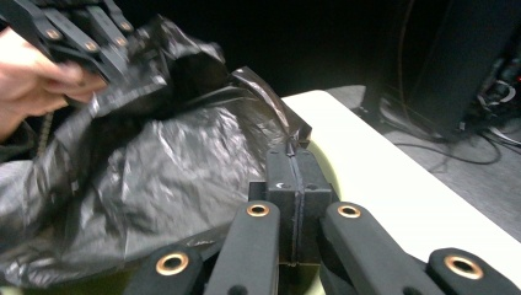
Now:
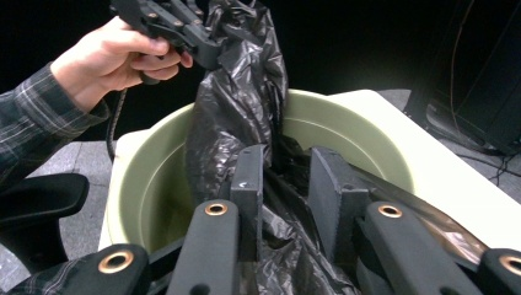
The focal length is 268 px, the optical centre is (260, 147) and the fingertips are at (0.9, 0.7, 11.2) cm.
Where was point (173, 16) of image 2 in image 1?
[86, 35]
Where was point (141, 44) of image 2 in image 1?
[47, 69]
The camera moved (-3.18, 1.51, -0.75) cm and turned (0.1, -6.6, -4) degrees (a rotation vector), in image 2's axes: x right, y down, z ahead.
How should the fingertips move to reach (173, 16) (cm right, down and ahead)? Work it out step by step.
In image 1: (86, 35)
Lens distortion: small
Corrected for the turn = (86, 35) rotated by (-0.1, 6.6, 4) degrees = (135, 32)
Shift in x = 135 - 173 = -38 px
Pixels from centre = 135 - 260 = -125 px
Depth = (focal length × move right - pixels from centre × move ahead) / shift = (268 × (-3.18) - (-125) × (-0.75)) / (-38) = (-852.24 - 93.75) / (-38) = -945.99 / (-38) = 24.9 cm
Right of the camera = (x - centre x) × depth / focal length = (173 - 260) × 24.9 / 268 = -8.1 cm
Down from the camera = (y - centre y) × depth / focal length = (16 - 147) × 24.9 / 268 = -12.2 cm
From the fingertips = (right, down, depth) - fingertips = (-8.1, -12.2, 24.9) - (0.9, 0.7, 11.2) = (-9.0, -12.9, 13.7) cm
Between the fingers? no
